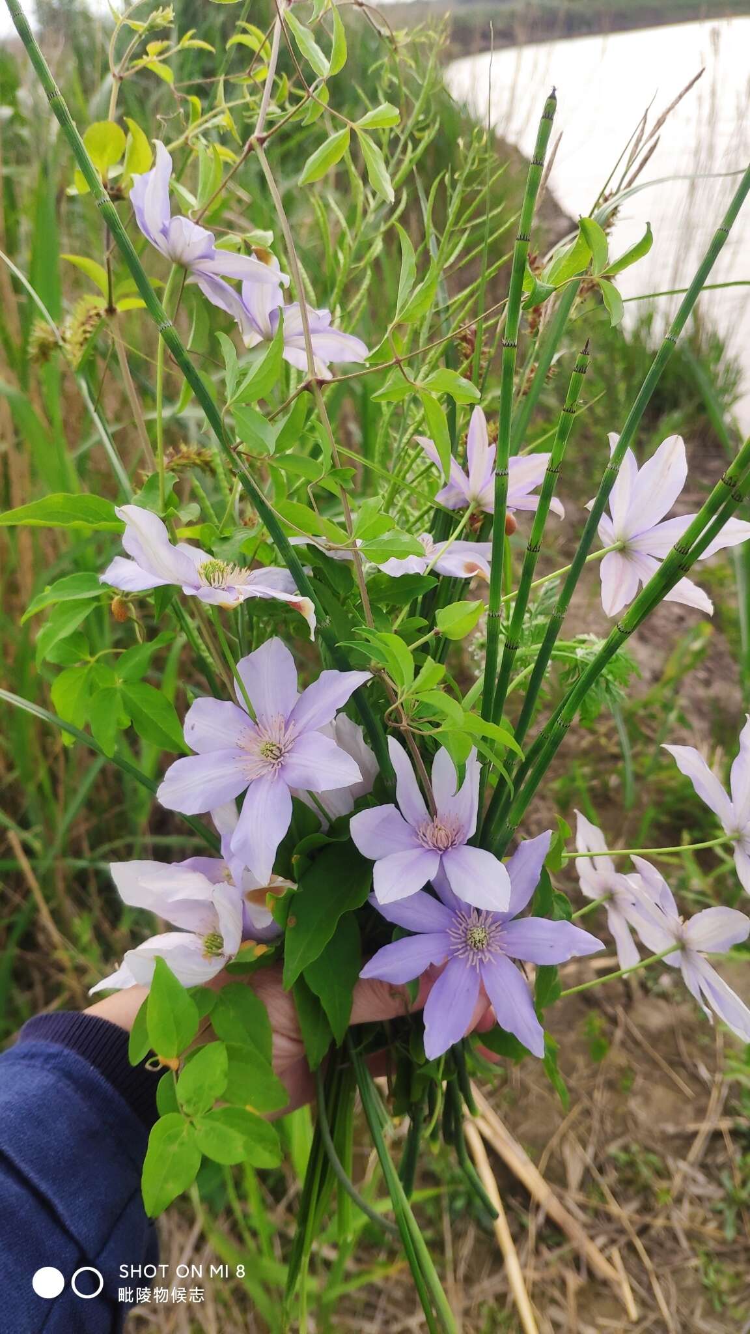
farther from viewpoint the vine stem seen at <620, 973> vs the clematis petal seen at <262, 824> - the vine stem
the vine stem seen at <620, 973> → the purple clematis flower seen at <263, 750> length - 9.4 in
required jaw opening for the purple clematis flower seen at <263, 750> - 3.5 in
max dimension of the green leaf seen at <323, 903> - 3.0 in
